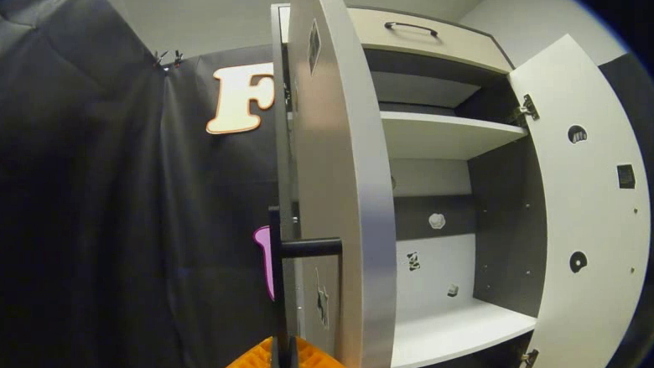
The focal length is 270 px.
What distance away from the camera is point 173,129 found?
9.43 inches

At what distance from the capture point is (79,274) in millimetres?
106

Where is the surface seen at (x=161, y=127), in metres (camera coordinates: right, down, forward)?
(-0.168, -0.073, 0.237)

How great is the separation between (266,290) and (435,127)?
8.29 inches

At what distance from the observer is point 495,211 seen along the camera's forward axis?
176mm

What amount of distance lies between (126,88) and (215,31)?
11.3cm

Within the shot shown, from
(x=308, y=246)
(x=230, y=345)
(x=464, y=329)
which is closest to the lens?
(x=308, y=246)

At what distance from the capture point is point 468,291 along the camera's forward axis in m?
0.196

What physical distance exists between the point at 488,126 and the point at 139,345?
305mm

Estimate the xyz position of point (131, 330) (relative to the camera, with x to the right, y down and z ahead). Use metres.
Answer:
(-0.149, 0.126, 0.136)

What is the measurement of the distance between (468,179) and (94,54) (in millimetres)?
331

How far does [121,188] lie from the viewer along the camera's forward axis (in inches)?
6.57

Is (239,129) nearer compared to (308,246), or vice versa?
(308,246)

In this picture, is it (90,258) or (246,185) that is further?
(246,185)

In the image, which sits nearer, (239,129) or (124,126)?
(124,126)

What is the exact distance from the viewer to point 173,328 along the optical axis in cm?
19.5

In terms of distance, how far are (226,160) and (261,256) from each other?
10.9 centimetres

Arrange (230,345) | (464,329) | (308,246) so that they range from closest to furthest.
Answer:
(308,246) → (464,329) → (230,345)

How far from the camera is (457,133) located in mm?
146

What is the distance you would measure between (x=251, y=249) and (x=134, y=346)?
0.487ft

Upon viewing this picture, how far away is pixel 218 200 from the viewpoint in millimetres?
235

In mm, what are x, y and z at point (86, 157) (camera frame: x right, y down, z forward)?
(-164, -30, 131)

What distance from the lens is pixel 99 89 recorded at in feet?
0.466
